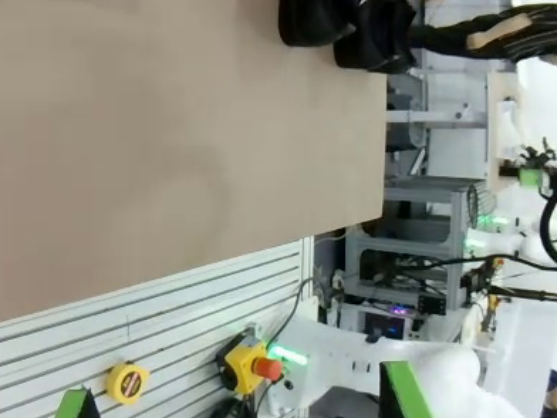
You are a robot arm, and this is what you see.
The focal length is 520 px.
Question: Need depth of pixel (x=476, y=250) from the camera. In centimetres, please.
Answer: 254 cm

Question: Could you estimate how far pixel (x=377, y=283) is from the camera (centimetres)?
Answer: 301 cm

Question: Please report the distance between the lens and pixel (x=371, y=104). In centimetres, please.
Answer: 102 cm

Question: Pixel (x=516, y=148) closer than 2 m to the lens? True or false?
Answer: false

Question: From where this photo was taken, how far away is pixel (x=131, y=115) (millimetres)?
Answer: 517 mm

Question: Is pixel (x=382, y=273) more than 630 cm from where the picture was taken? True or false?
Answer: false

